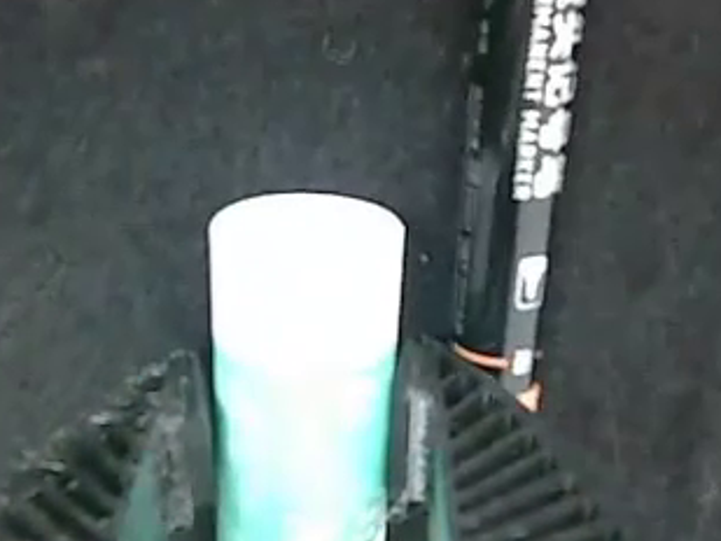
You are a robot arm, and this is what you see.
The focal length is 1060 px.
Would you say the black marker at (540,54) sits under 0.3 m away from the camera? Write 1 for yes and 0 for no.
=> 1
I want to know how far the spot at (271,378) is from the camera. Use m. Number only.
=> 0.117
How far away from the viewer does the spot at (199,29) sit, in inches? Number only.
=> 4.6
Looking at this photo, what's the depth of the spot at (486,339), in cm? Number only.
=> 13.3
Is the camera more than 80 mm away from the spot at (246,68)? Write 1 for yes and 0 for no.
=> 1
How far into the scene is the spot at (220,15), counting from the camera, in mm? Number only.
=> 115
